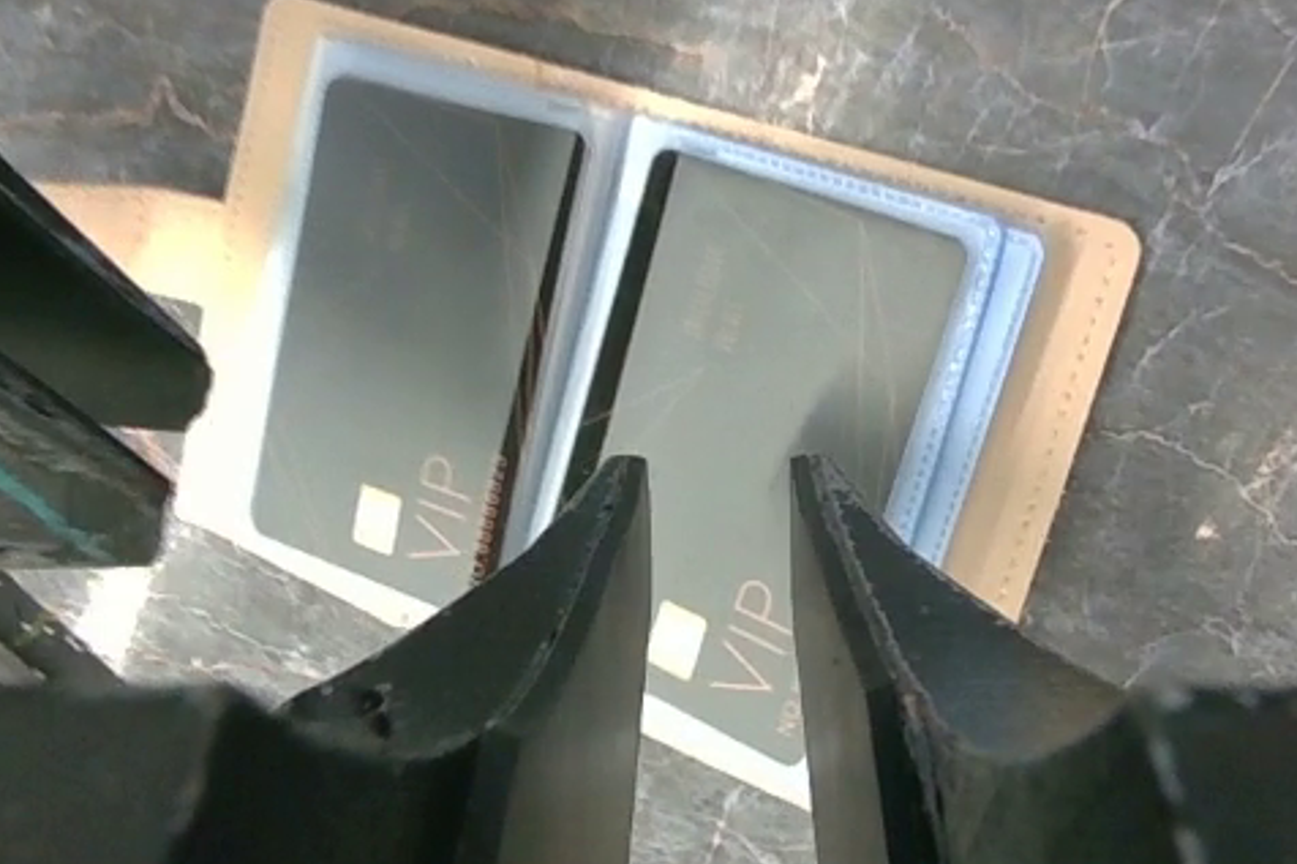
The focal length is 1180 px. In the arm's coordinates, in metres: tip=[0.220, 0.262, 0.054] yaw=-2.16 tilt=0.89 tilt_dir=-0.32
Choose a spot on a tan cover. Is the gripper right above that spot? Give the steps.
Tan cover: pixel (145, 222)
Where the gripper would land: (811, 437)
Gap right in the image ≈ -0.135 m
Gap up in the image ≈ 0.038 m
Image right, in the arm's axes = (cos(yaw), sin(yaw)) = (cos(-2.16), sin(-2.16)) = (-0.556, -0.831)
Image up, in the arm's axes = (-sin(yaw), cos(yaw)) = (0.831, -0.556)
Move = gap right × image right + gap up × image up = -0.135 × (-0.556, -0.831) + 0.038 × (0.831, -0.556) = (0.107, 0.091) m
Goal = tip + move = (0.220, 0.262) + (0.107, 0.091) = (0.327, 0.353) m
Distance to move = √(0.107² + 0.091²) = 0.140 m
Lined up (within 0.02 m)? 0.140 ≥ 0.02, so no
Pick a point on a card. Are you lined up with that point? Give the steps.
Card: pixel (442, 181)
Where the gripper would land: (811, 437)
Gap right in the image ≈ -0.066 m
Gap up in the image ≈ 0.043 m
Image right, in the arm's axes = (cos(yaw), sin(yaw)) = (cos(-2.16), sin(-2.16)) = (-0.556, -0.831)
Image up, in the arm's axes = (-sin(yaw), cos(yaw)) = (0.831, -0.556)
Move = gap right × image right + gap up × image up = -0.066 × (-0.556, -0.831) + 0.043 × (0.831, -0.556) = (0.072, 0.031) m
Goal = tip + move = (0.220, 0.262) + (0.072, 0.031) = (0.292, 0.293) m
Distance to move = √(0.072² + 0.031²) = 0.078 m
Lined up (within 0.02 m)? 0.078 ≥ 0.02, so no
